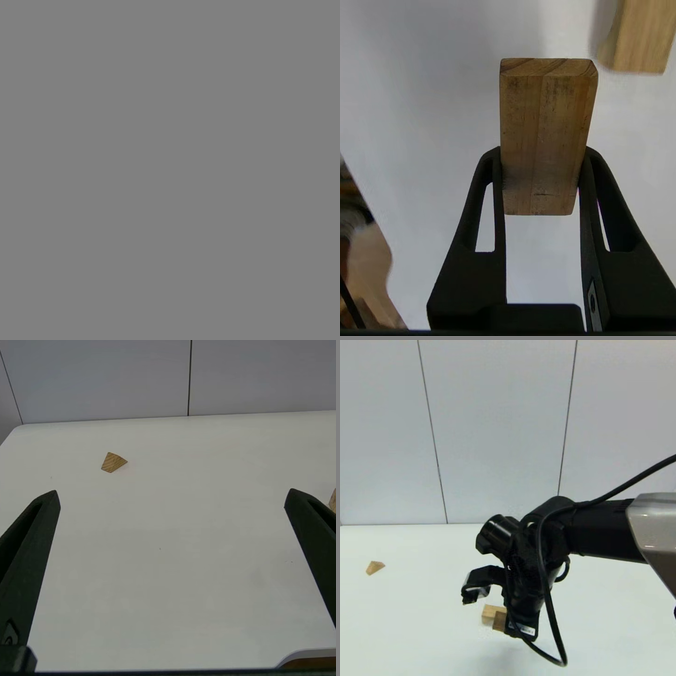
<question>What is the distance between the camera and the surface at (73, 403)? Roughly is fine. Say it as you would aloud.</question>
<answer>twenty-seven inches</answer>
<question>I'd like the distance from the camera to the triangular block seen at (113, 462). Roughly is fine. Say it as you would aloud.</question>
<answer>twenty-one inches</answer>
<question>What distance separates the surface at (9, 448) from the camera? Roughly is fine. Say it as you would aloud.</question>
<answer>twenty-four inches</answer>
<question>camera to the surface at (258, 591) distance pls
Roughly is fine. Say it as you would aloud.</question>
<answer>thirteen inches</answer>
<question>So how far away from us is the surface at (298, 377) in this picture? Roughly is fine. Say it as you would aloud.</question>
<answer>twenty-seven inches</answer>
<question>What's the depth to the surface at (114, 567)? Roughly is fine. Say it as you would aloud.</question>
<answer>fourteen inches</answer>
